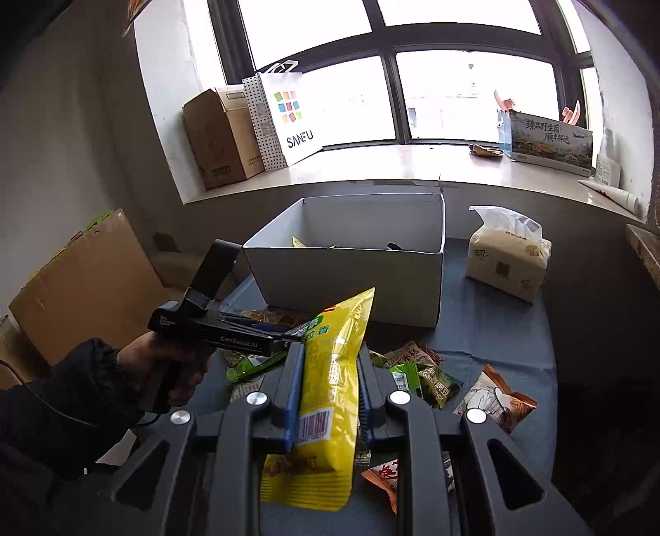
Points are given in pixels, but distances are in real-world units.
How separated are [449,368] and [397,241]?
28.8 cm

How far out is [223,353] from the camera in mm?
359

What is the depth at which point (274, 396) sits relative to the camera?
8.3 cm

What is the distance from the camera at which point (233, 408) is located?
74 mm

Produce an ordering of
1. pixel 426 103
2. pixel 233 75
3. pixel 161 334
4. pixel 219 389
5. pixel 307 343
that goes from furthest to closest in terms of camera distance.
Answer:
pixel 233 75 > pixel 426 103 > pixel 219 389 > pixel 161 334 > pixel 307 343

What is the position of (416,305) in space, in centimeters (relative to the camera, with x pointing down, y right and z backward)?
(2.6, 11.8, -31.4)

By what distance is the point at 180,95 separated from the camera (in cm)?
69.3

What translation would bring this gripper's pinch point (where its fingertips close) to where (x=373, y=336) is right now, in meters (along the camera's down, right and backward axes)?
(0.034, 0.066, -0.212)

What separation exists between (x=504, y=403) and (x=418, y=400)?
177mm

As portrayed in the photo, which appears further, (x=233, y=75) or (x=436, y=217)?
(x=233, y=75)

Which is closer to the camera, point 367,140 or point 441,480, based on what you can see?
point 441,480

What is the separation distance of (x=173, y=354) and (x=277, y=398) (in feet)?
0.605

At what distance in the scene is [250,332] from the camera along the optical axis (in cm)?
22.9

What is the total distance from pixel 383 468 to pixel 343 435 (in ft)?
0.538

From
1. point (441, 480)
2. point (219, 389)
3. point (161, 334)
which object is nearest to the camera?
point (441, 480)

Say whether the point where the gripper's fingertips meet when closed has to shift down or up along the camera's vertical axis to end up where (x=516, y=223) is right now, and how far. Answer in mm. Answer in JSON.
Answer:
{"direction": "up", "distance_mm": 126}

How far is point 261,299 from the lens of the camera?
466 millimetres

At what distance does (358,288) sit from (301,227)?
0.250 metres

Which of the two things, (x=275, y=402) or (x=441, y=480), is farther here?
(x=275, y=402)

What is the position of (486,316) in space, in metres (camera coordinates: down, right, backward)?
(0.045, 0.236, -0.315)

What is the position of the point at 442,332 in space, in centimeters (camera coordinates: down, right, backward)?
(6.5, 16.0, -31.5)

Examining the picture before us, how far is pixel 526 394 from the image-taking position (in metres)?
0.206

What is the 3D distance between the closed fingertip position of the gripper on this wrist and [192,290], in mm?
163

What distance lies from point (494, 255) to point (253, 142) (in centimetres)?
88.7

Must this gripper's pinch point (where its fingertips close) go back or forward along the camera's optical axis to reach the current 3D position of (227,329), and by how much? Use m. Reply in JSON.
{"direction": "forward", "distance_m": 0.090}

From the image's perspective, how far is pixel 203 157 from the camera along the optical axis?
33.27 inches

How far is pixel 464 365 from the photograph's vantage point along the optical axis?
267 millimetres
